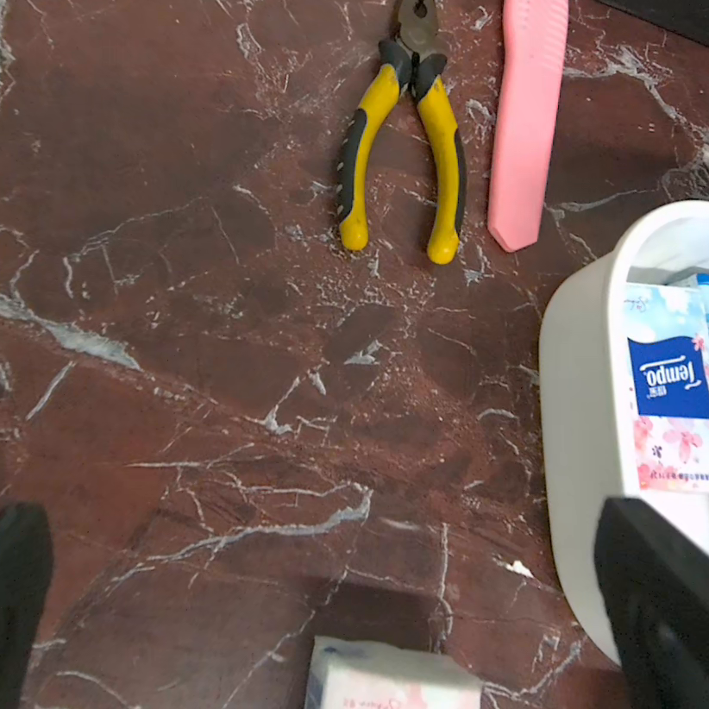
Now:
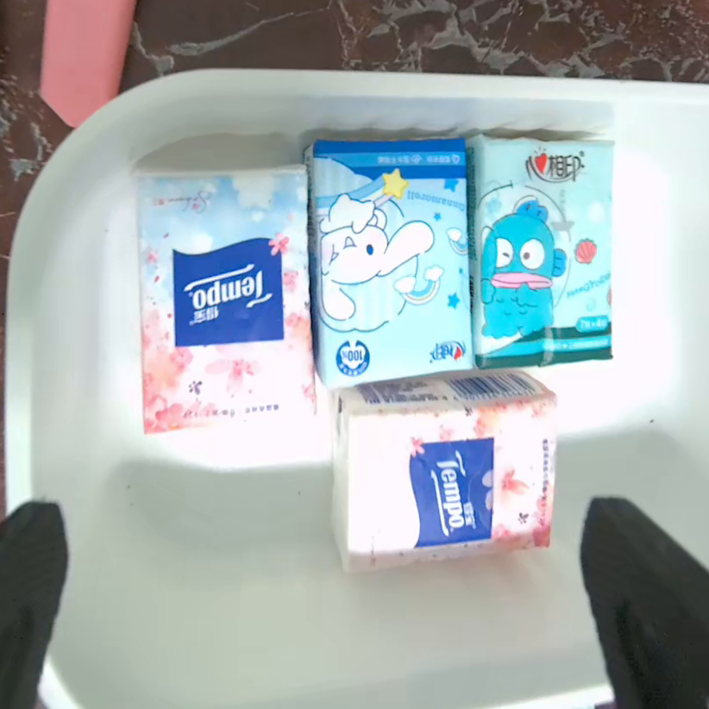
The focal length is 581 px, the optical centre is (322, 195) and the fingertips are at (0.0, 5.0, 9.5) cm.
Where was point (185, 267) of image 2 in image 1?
[638, 351]
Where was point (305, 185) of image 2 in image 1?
[703, 302]
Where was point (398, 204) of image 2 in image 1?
out of view
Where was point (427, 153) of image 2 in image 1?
out of view
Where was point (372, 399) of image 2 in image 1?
out of view
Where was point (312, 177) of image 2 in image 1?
[705, 297]
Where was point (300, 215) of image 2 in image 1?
[704, 324]
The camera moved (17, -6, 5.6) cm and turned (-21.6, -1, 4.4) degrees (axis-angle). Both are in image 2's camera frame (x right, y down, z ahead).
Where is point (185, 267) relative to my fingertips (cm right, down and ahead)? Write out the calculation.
Same point in image 1: (638, 351)
Lens distortion: small
Without the rotation = (638, 351) rotated by (21.6, 1, -4.4) degrees = (647, 104)
Parallax in x = 647 - 185 = 462 px
Pixels from centre = 647 - 322 = 325 px
Depth = (focal length × move right - pixels from centre × move ahead) / parallax = (581 × 17 - 325 × 5.6) / 462 = (9877 - 1820) / 462 = 8057 / 462 = 17.4 cm
Right of the camera ≈ -4.1 cm
Down from the camera ≈ 2.0 cm
From the fingertips = (right, down, depth) - fingertips = (-4.1, 2.0, 17.4) - (0.0, 5.0, 9.5) = (-4.1, -3.0, 7.9) cm
Between the fingers? no
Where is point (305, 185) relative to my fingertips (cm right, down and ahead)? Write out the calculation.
Same point in image 1: (703, 302)
Lens distortion: small
Without the rotation = (703, 302) rotated by (21.6, 1, -4.4) degrees = (721, 49)
Parallax in x = 721 - 305 = 416 px
Pixels from centre = 721 - 322 = 399 px
Depth = (focal length × move right - pixels from centre × move ahead) / parallax = (581 × 17 - 399 × 5.6) / 416 = (9877 - 2234.4) / 416 = 7642.6 / 416 = 18.4 cm
Right of the camera = (x - centre x) × depth / focal length = (305 - 322) × 18.4 / 581 = -0.5 cm
Down from the camera = (y - centre y) × depth / focal length = (185 - 195) × 18.4 / 581 = -0.3 cm
From the fingertips = (right, down, depth) - fingertips = (-0.5, -0.3, 18.4) - (0.0, 5.0, 9.5) = (-0.5, -5.3, 8.9) cm
Between the fingers? no
